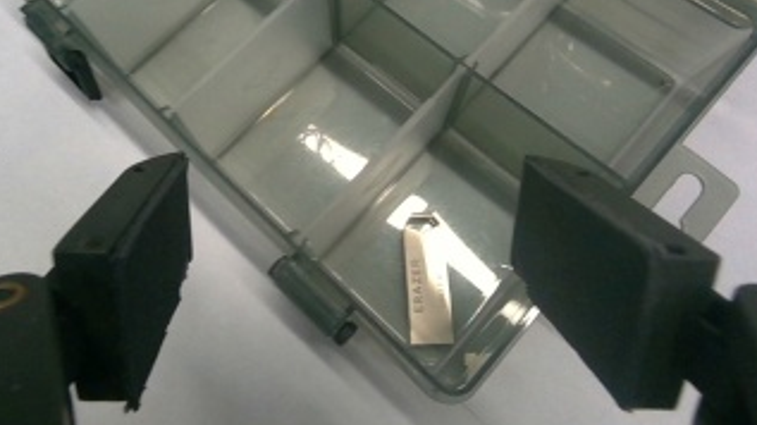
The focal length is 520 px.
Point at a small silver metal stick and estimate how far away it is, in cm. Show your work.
Position in the image: (426, 275)
Edge pixels: (422, 213), (431, 341)
Size in pixels = sqrt((431 - 422)^2 + (341 - 213)^2) = 128 px
Actual size ≈ 3.8 cm
Depth = focal length * actual size / size in pixels = 520 * 3.8 / 128 = 15.4 cm
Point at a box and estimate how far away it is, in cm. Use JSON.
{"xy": [337, 1], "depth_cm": 15.9}
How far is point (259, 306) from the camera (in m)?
0.159
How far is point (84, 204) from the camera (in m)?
0.176
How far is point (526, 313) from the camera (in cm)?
11.2
